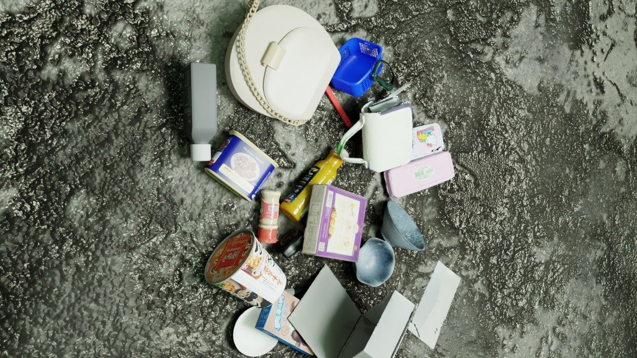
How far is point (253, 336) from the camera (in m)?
0.925
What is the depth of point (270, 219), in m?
0.912
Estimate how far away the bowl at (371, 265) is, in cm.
104.2
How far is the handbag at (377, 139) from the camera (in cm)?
98.1
